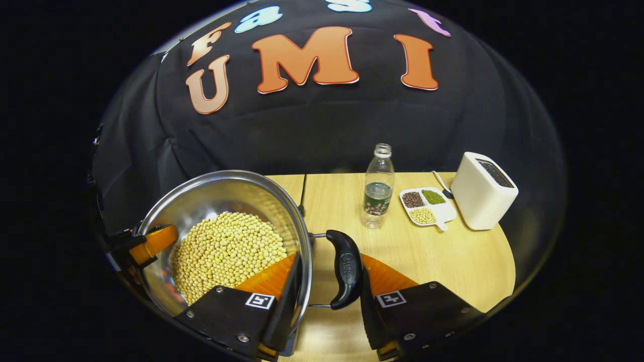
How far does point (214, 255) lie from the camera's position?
0.494ft

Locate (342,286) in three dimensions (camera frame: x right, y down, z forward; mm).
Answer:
(14, 80, 90)

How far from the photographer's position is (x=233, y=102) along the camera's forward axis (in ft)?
1.33

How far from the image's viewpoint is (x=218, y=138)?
485 millimetres

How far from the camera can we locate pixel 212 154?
525mm

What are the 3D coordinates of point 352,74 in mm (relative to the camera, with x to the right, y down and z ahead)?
(78, -331, 323)

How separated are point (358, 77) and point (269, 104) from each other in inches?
10.77

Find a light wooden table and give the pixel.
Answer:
(453,256)

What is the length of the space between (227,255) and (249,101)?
1.599ft

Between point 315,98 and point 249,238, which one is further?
point 315,98

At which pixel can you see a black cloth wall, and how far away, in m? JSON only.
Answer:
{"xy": [322, 130], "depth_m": 0.445}

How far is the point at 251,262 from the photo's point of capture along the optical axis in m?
0.15

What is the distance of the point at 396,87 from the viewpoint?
326 millimetres

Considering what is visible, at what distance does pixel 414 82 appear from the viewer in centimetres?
30.5

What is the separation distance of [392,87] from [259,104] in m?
0.40

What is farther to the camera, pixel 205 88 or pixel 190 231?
pixel 205 88

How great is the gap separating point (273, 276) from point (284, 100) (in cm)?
47.4

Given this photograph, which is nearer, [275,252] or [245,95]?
[275,252]

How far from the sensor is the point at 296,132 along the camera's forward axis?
462 mm
